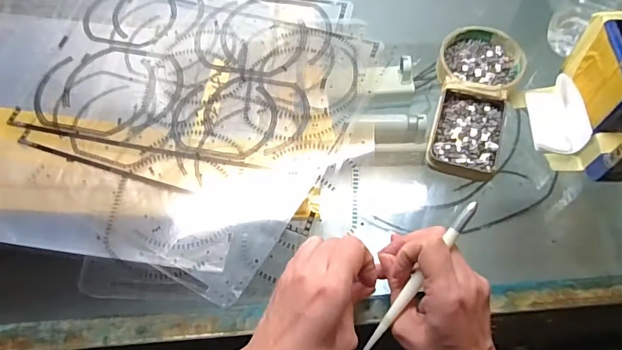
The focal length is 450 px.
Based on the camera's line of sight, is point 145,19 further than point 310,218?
Yes

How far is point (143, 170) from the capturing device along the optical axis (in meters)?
0.403

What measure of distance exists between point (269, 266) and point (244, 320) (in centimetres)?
4.8

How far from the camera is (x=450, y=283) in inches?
11.74

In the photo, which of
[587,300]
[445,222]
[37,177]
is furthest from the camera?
[445,222]

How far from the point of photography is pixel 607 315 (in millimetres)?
995

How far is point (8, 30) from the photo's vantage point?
1.661ft

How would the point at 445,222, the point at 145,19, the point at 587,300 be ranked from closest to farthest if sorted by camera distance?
the point at 587,300, the point at 145,19, the point at 445,222

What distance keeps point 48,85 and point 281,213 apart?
287 millimetres

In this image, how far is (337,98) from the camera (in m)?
0.440

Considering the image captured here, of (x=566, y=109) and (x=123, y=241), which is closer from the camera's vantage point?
(x=123, y=241)

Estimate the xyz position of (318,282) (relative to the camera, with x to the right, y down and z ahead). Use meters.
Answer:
(0.005, 0.074, 0.301)

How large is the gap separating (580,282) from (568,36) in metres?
0.270

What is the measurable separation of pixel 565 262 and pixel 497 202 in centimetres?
10.9

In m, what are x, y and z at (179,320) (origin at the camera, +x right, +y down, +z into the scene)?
(-0.107, 0.119, 0.357)

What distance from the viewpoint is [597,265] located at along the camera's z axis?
53.1cm

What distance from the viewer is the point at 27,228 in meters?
0.381

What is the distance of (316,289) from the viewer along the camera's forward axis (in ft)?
0.979

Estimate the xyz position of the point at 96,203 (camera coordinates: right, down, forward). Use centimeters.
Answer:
(-18.6, 2.6, 38.6)

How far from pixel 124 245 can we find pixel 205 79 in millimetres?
187

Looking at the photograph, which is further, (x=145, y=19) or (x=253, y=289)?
(x=145, y=19)

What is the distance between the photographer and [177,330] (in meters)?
0.353

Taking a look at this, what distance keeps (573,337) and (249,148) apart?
3.410 ft
